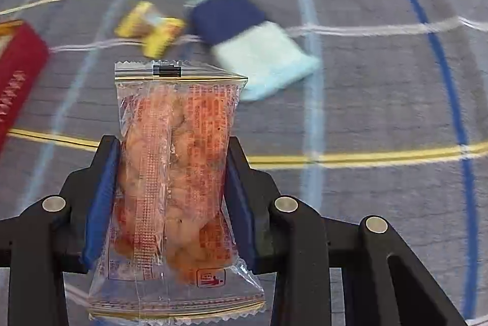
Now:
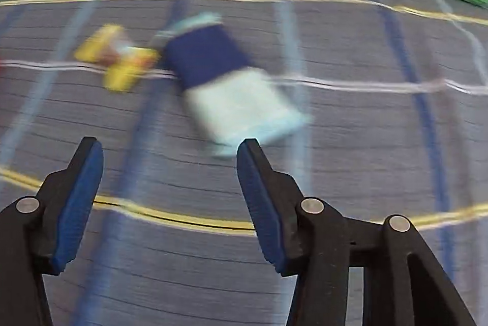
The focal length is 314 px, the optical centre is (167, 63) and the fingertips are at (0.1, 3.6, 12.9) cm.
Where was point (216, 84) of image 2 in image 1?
[235, 40]
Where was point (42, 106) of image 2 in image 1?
[89, 79]
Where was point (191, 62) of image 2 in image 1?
[213, 25]
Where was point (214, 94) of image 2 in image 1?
[235, 49]
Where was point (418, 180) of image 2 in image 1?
[434, 114]
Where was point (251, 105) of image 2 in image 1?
[269, 55]
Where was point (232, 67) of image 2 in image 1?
[249, 25]
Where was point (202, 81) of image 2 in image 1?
[223, 39]
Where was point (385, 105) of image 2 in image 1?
[397, 45]
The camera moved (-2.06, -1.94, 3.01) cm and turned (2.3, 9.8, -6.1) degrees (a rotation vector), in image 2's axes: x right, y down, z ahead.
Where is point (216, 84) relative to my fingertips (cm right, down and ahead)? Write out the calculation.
In image 1: (235, 40)
Lens distortion: small
Corrected for the turn = (235, 40) rotated by (-2.3, -9.8, 6.1) degrees = (182, 57)
Disparity in x = 182 − 216 = -34 px
Pixels from centre = 182 − 167 = 15 px
Depth = (focal length × move right − pixels from centre × move ahead) ÷ disparity = (314 × (-2.06) − 15 × 3.01) ÷ (-34) = (-646.84 − 45.15) ÷ (-34) = -691.99 ÷ (-34) = 20.4 cm
Right of the camera = (x − centre x) × depth ÷ focal length = (216 − 167) × 20.4 ÷ 314 = 3.2 cm
Down from the camera = (y − centre y) × depth ÷ focal length = (84 − 63) × 20.4 ÷ 314 = 1.4 cm
From the fingertips = (right, down, depth) − fingertips = (3.2, 1.4, 20.4) − (0.1, 3.6, 12.9) = (3.1, -2.2, 7.5) cm
Would the fingertips close on that exact spot? no
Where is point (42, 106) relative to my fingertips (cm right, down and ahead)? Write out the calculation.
In image 1: (89, 79)
Lens distortion: too large to triangulate
Depth by eye ≈ 24.3 cm
Right of the camera ≈ -10.4 cm
Down from the camera ≈ 3.5 cm
From the fingertips = (right, down, depth) − fingertips = (-10.4, 3.5, 24.3) − (0.1, 3.6, 12.9) = (-10.5, -0.1, 11.4) cm
Would the fingertips close on that exact spot? no
